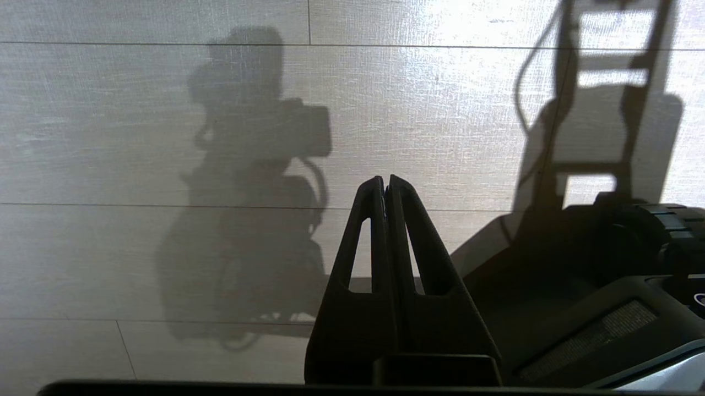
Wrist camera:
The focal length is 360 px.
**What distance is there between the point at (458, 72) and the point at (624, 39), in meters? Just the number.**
0.175

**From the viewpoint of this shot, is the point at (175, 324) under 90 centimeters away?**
yes

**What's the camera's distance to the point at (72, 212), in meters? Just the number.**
0.473

